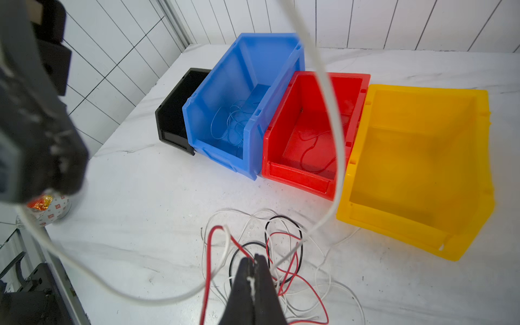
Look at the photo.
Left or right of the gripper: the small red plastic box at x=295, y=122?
right

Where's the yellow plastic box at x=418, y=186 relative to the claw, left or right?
right

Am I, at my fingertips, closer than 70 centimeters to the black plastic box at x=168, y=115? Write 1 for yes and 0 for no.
1

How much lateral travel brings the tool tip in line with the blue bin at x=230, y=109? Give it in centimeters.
5.4 centimeters to the left

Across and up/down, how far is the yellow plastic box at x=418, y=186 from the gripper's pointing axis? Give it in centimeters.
23.1 centimeters to the right, 5.4 centimeters down

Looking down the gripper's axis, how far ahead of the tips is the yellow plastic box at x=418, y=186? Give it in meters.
0.153 meters

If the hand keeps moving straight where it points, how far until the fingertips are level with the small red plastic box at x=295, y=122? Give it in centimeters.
29.8 centimeters

